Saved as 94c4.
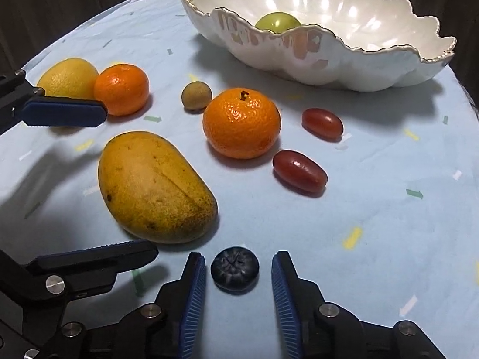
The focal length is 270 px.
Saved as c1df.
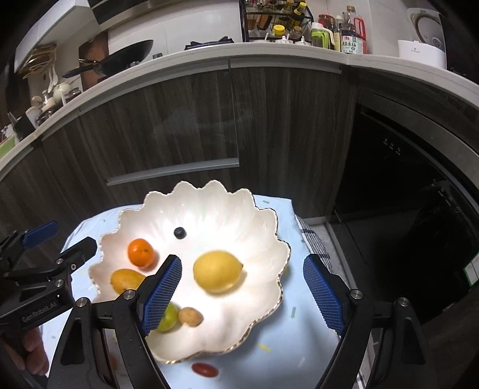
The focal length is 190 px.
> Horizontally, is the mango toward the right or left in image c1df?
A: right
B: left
B: left
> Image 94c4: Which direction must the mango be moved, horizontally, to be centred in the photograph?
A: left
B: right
B: right
